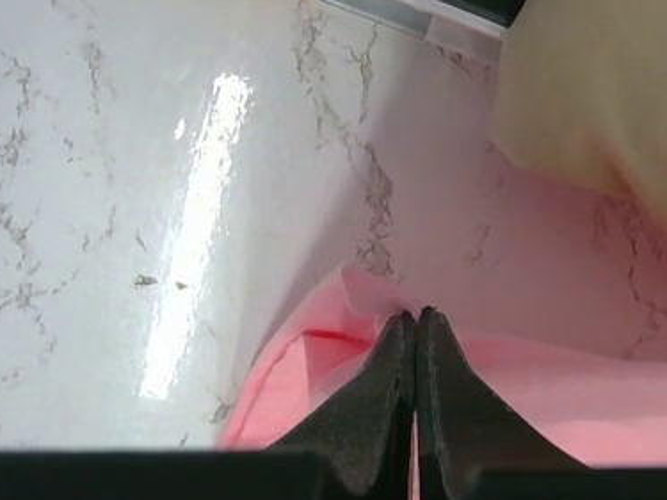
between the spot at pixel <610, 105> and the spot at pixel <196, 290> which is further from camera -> My answer is the spot at pixel <196, 290>.
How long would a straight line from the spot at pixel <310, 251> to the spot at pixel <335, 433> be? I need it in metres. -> ~0.207 meters
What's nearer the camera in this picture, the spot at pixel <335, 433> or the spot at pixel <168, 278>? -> Closer: the spot at pixel <335, 433>
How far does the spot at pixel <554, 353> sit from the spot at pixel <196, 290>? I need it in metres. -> Roughly 0.148 meters.
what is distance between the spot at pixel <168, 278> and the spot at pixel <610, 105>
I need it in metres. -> About 0.185 meters.
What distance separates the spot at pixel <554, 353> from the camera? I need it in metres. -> The depth is 0.273 meters.
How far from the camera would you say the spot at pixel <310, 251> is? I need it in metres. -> It's 0.292 meters away.
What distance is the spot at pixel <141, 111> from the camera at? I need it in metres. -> Estimated at 0.275 meters.
